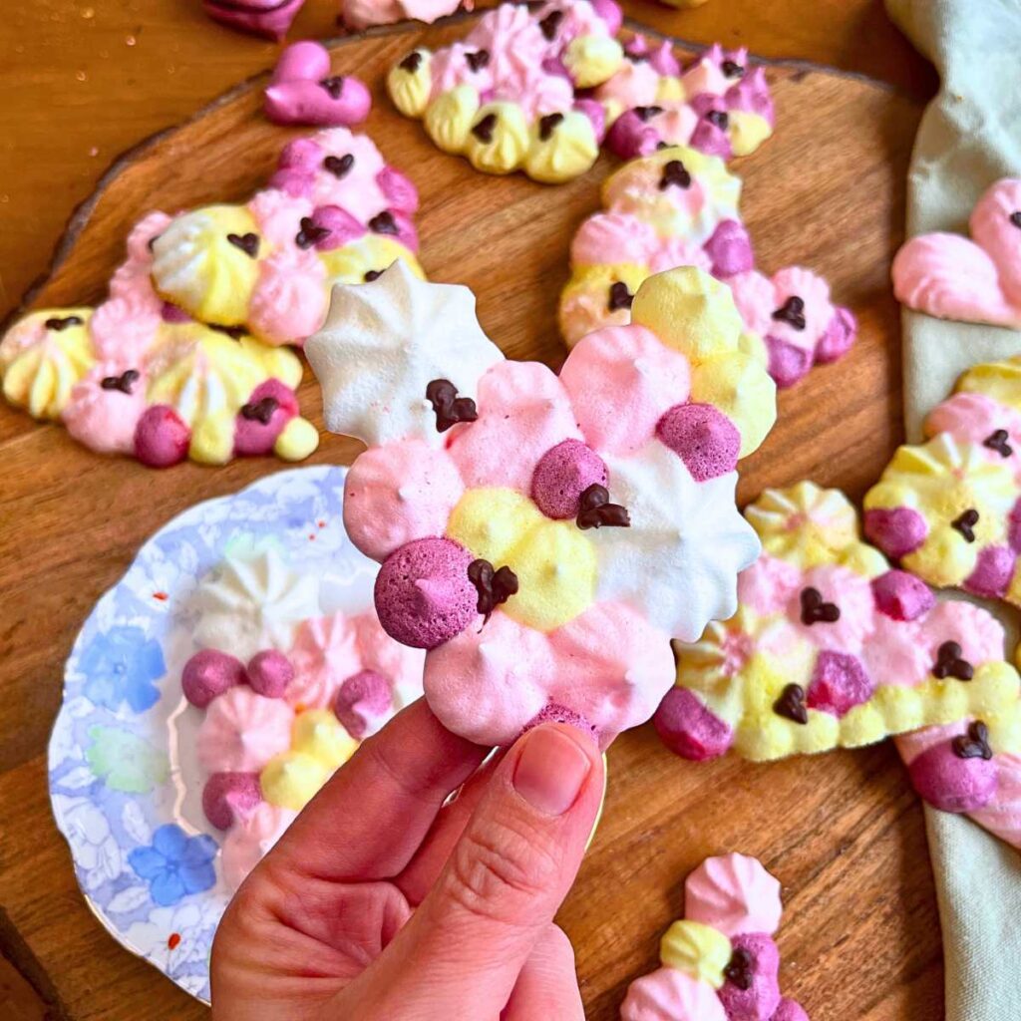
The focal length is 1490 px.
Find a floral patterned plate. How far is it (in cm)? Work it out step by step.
Position in the image: (156, 724)
Edges: (107, 928), (261, 479)
Size in the image = sqrt((261 - 107)^2 + (928 - 479)^2) = 475 px
Actual size ≈ 14.5 cm
Distance = focal length * actual size / size in the image = 1490 * 14.5 / 475 = 45.5 cm
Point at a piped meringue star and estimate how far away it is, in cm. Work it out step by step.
Position in the image: (674, 542)
Edges: (649, 444), (696, 638)
Size in the image = sqrt((696 - 649)^2 + (638 - 444)^2) = 200 px
Actual size ≈ 4.3 cm
Distance = focal length * actual size / size in the image = 1490 * 4.3 / 200 = 32.0 cm
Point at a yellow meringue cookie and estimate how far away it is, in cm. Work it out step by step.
Position in the image: (210, 262)
Edges: (197, 317), (223, 205)
Size in the image = sqrt((223 - 197)^2 + (317 - 205)^2) = 115 px
Actual size ≈ 3.8 cm
Distance = focal length * actual size / size in the image = 1490 * 3.8 / 115 = 49.2 cm
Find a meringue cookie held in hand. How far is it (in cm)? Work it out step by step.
Position in the image: (543, 494)
Edges: (400, 264), (653, 706)
Size in the image = sqrt((653 - 400)^2 + (706 - 264)^2) = 509 px
Actual size ≈ 10.9 cm
Distance = focal length * actual size / size in the image = 1490 * 10.9 / 509 = 31.9 cm
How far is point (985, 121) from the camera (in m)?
0.547
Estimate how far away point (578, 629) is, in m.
0.316
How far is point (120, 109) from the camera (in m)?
0.576
